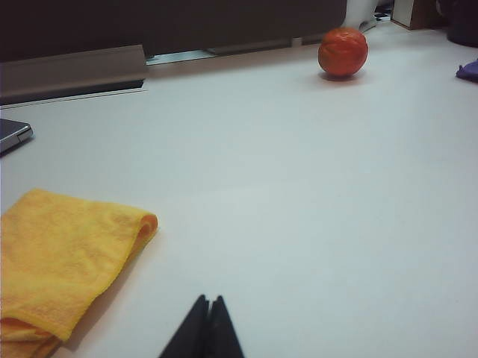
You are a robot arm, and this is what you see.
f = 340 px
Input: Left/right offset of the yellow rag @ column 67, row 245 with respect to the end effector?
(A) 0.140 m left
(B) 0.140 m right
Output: A
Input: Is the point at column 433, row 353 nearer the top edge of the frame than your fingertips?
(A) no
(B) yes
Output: A
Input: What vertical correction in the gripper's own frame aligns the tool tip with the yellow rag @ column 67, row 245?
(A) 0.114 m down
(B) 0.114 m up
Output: A
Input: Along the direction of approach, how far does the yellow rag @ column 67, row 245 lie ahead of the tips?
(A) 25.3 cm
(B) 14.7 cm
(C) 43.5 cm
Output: B
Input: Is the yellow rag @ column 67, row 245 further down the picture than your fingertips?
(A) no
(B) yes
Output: A
